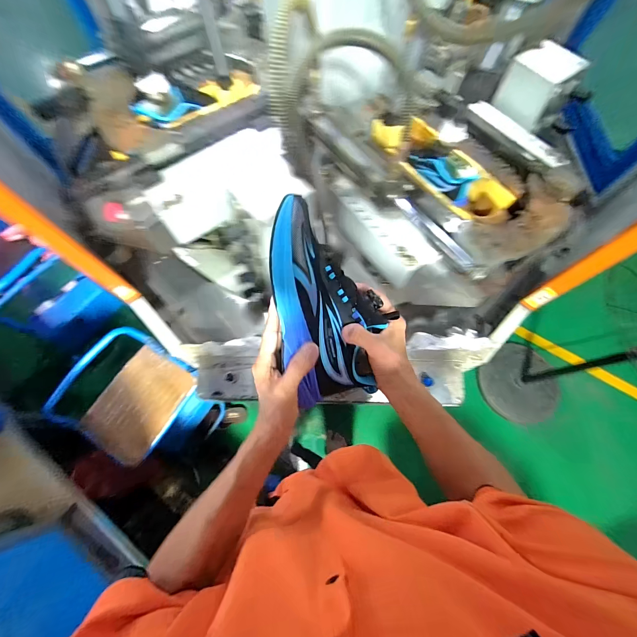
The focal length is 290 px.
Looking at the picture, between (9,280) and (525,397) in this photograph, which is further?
(525,397)

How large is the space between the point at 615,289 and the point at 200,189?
1198 millimetres

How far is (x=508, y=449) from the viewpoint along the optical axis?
151.4cm

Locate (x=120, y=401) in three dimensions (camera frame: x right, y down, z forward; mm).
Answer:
(-725, 304, 1071)

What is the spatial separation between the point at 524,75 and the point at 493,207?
0.340m

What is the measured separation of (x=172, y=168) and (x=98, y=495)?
4.439 feet

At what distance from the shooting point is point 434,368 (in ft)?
2.391

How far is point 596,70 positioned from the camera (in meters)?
1.229

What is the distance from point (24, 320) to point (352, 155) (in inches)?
66.59

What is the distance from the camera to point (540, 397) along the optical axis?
1501 mm

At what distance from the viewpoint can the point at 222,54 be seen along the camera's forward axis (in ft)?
2.235

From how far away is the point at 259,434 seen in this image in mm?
343

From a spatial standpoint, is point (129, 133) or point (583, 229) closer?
point (129, 133)

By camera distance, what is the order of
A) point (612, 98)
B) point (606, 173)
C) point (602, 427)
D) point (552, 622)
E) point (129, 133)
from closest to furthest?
point (552, 622) → point (129, 133) → point (606, 173) → point (612, 98) → point (602, 427)

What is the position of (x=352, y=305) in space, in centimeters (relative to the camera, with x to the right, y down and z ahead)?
(4.1, -1.5, 35.7)

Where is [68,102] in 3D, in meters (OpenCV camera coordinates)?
(-0.600, -0.517, 0.701)

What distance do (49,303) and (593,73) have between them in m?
2.683

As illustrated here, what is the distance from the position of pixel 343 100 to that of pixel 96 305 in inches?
59.79

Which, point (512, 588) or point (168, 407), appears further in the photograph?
point (168, 407)

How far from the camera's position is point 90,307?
59.62 inches

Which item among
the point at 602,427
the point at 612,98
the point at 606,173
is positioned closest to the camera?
the point at 606,173

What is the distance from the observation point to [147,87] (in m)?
0.662

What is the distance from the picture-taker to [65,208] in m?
0.938
